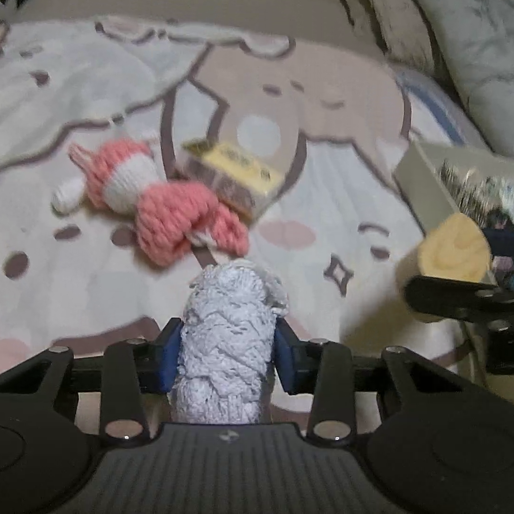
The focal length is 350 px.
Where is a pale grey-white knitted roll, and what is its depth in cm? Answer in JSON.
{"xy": [224, 378], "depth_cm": 11.4}
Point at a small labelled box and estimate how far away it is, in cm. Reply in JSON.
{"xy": [240, 180], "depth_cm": 24.4}
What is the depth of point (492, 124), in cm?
47.9
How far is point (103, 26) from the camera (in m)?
0.409
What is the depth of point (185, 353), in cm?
12.3
